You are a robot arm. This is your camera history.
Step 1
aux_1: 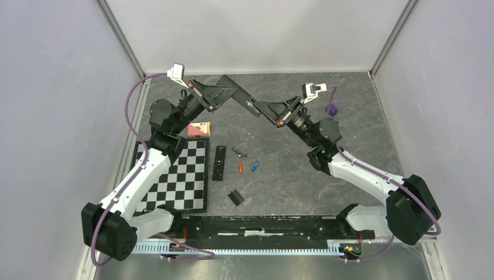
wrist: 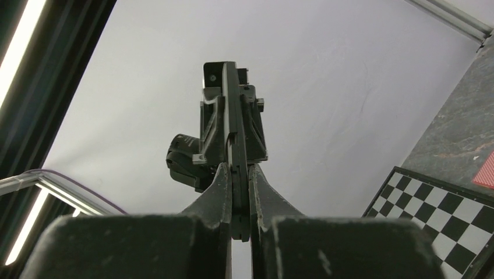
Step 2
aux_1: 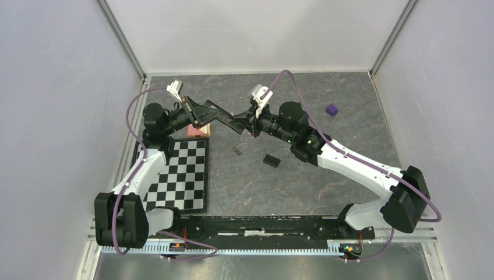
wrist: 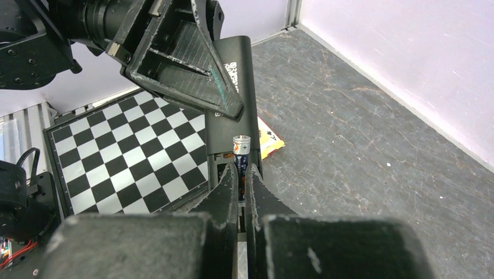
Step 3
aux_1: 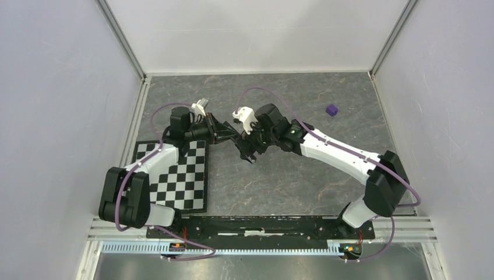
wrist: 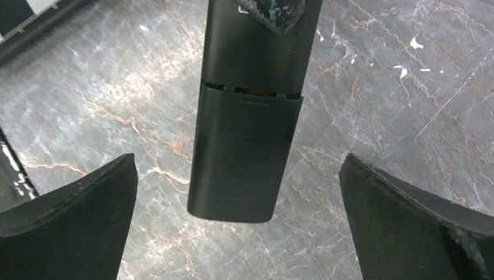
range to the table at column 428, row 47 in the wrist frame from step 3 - 0.282m
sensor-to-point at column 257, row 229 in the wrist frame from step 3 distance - 0.309m
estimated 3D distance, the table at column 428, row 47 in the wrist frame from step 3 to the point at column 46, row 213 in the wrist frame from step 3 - 0.293m
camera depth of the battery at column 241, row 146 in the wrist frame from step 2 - 0.139m
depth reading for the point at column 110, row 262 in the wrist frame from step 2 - 0.031m
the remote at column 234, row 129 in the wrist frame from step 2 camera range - 0.176m
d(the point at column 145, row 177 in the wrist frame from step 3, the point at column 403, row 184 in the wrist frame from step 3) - 0.244m
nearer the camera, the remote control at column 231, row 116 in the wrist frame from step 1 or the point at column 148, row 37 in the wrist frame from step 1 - the remote control at column 231, row 116 in the wrist frame from step 1
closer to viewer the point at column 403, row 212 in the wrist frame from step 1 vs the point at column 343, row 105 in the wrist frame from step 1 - the point at column 403, row 212 in the wrist frame from step 1
